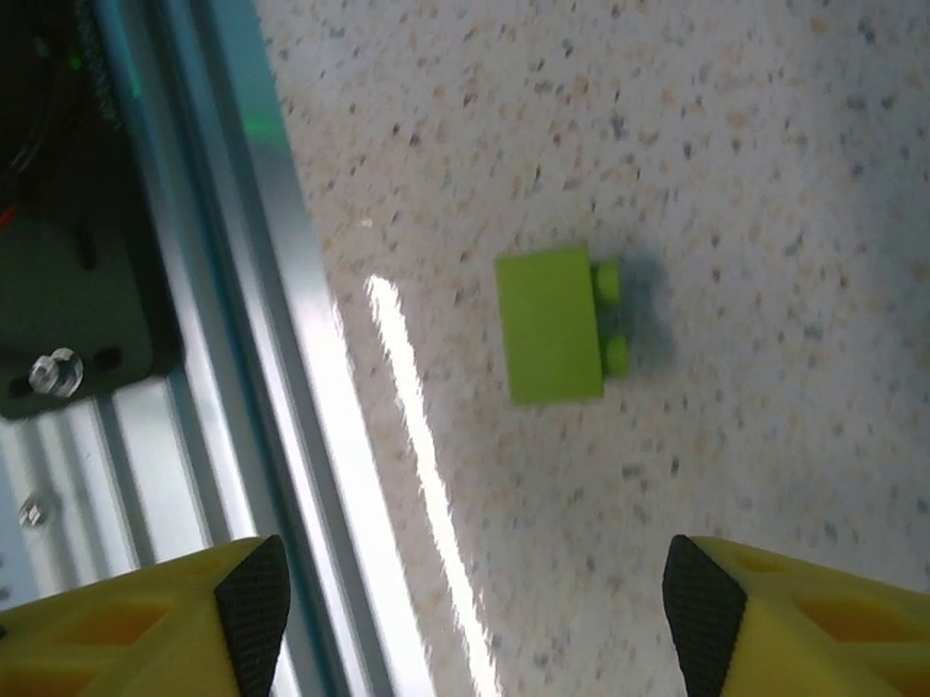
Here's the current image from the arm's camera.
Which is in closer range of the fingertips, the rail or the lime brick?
the lime brick
